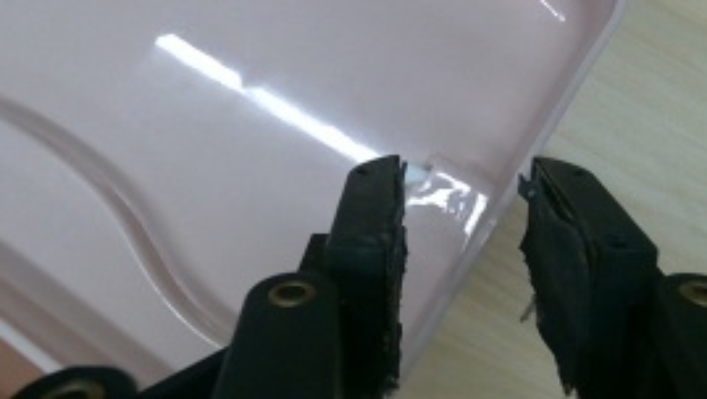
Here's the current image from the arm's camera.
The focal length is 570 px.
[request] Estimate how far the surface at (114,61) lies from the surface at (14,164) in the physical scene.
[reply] 6.0cm
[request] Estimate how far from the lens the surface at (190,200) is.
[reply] 24.8cm
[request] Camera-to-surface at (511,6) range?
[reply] 23.6cm
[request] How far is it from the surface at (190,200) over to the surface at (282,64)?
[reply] 6.9cm
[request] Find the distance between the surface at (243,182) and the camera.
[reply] 24.5cm
